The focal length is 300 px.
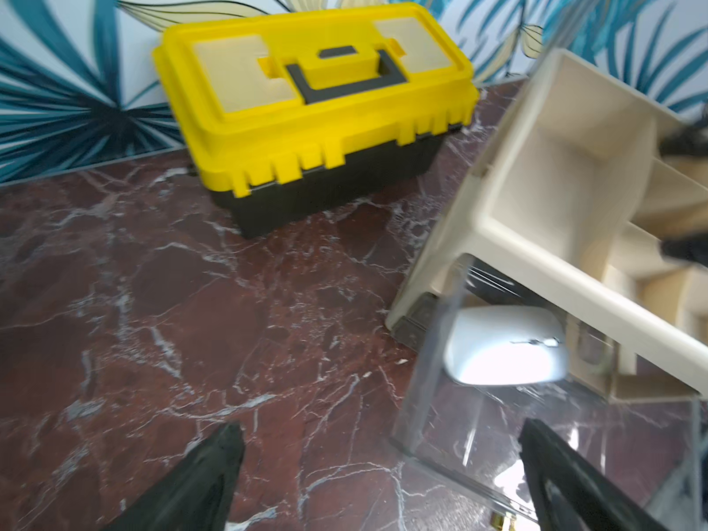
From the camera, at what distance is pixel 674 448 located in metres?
0.39

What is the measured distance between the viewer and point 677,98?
52.5 cm

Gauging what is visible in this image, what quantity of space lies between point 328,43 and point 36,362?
1.479 feet

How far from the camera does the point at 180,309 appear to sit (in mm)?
383

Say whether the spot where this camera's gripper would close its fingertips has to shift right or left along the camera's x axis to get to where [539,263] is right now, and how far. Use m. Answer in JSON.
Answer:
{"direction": "right", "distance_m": 0.105}

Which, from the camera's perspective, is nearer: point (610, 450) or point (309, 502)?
point (309, 502)

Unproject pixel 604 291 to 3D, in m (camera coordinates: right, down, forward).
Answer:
(0.154, 0.015, 0.169)

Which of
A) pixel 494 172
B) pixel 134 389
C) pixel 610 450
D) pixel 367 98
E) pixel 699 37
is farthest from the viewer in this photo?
pixel 699 37

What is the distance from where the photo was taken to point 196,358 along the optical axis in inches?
14.32

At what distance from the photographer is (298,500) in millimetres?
320

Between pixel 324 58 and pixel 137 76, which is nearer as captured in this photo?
pixel 324 58

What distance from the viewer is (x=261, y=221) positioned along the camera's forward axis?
1.290ft

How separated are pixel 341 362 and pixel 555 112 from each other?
0.33 meters

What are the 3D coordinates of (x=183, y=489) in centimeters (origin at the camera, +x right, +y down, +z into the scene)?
(-3.8, 4.8, 7.2)

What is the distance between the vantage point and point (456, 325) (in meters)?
0.22

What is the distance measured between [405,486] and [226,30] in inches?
19.81

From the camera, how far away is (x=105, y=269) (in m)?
0.39

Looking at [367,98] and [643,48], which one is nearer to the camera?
[367,98]

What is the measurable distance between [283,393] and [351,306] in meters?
0.13

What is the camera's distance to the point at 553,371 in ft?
0.71

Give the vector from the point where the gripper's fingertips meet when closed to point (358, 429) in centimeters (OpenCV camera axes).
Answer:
(-0.2, 13.1, 25.9)

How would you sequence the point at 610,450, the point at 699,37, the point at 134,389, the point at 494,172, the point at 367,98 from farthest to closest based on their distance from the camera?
the point at 699,37
the point at 610,450
the point at 134,389
the point at 367,98
the point at 494,172

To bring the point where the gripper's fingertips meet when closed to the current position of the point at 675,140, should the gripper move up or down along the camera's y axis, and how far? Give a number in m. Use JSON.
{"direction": "up", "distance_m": 0.123}

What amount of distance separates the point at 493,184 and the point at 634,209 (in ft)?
0.33

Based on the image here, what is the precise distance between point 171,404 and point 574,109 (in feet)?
1.56

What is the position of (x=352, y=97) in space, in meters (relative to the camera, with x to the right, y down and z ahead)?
(-0.001, -0.165, 0.313)

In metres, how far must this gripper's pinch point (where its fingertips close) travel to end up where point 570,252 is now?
0.20
